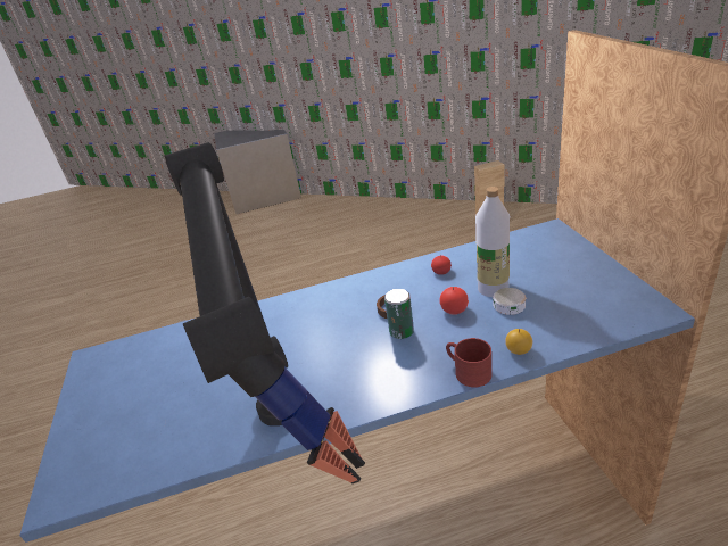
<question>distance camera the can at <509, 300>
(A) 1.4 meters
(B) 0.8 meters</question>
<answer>A</answer>
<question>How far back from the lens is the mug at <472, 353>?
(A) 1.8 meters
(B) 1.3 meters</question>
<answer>B</answer>
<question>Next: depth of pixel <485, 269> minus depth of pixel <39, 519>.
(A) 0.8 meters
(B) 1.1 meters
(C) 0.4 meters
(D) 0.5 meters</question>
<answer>C</answer>
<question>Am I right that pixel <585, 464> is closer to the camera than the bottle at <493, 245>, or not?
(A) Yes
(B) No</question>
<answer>B</answer>
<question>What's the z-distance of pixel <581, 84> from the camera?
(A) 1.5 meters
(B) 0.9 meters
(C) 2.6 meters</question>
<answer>A</answer>
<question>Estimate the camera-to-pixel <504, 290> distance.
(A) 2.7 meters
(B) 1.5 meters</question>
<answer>B</answer>
